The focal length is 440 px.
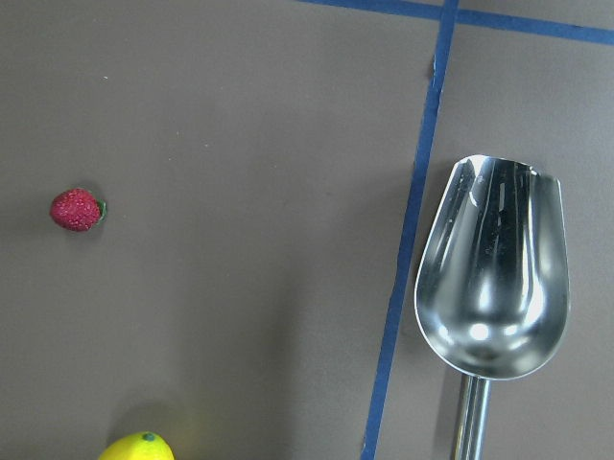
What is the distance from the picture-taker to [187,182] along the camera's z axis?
1.091 ft

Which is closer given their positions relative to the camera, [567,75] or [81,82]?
[567,75]

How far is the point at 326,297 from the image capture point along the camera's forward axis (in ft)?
1.085

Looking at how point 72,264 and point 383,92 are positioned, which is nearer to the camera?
point 383,92

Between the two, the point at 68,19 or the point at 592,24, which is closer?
the point at 592,24

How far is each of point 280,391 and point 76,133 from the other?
25.0 centimetres

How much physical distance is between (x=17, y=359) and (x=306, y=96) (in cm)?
30.6

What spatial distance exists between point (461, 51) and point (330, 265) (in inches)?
7.07

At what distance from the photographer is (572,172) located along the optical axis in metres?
0.314

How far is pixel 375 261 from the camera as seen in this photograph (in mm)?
327

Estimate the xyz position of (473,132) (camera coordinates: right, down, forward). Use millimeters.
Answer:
(118, -68, 316)

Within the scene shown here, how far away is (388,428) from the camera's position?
33.4 cm

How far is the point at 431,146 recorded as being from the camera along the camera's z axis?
12.56 inches

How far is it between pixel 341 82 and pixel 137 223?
18.5 centimetres

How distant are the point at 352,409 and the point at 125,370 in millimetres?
178

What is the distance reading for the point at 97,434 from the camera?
34.9 centimetres

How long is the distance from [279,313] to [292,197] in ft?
0.288

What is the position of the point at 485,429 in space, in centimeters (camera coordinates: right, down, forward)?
(13.2, 15.0, 32.9)

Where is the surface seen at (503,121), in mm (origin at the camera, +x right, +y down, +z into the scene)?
(138, -76, 315)

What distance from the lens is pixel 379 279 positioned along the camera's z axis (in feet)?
1.074

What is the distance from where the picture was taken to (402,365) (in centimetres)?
33.0
